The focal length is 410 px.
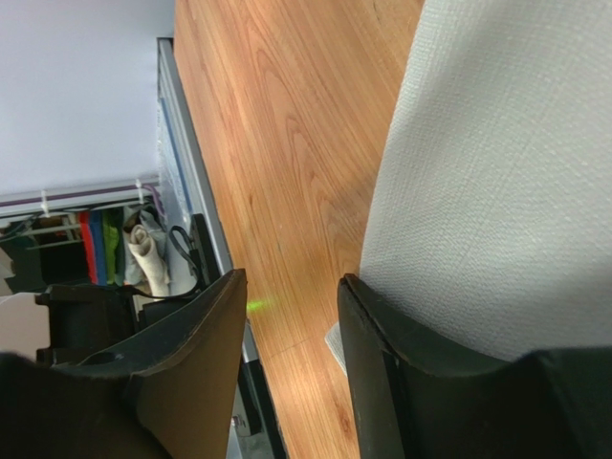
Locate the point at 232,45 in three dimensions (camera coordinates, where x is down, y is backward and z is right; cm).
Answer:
(-10.3, -22.8, -4.1)

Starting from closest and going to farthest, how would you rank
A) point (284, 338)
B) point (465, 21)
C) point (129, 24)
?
point (465, 21) → point (284, 338) → point (129, 24)

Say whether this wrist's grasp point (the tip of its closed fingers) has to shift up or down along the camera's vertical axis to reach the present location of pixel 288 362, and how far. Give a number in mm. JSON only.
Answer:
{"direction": "down", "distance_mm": 61}

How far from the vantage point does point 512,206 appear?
0.08 metres

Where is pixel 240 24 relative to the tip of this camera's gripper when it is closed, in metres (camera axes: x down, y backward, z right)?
(-0.123, -0.061, -0.030)

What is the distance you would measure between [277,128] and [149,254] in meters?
0.57

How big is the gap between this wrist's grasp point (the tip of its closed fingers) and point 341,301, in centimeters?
2.3

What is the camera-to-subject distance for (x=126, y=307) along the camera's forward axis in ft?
1.14

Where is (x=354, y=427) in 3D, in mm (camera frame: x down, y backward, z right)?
(83, -173, 20)

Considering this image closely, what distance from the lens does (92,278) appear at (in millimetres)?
770

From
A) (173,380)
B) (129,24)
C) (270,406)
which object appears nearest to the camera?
(173,380)

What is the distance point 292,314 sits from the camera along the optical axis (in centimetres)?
21.8

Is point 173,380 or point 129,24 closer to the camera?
point 173,380

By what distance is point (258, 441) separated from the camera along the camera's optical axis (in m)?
0.33

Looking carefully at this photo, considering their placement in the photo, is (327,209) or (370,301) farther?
(327,209)

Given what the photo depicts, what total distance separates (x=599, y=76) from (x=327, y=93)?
9.1cm

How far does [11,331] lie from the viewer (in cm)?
27.3

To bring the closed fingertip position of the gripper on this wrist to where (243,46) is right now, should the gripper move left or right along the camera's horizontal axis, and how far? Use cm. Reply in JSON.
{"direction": "left", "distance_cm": 2.9}

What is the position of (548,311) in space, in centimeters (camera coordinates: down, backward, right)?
(1.6, -7.9, 4.6)

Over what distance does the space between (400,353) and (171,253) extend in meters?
0.66

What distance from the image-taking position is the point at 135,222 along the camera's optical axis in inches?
28.08

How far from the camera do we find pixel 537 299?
0.08 m

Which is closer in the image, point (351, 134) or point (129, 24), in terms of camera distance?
point (351, 134)

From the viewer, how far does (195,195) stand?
0.41 m

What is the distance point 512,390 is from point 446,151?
67 mm

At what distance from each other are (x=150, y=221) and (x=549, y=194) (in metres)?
0.69
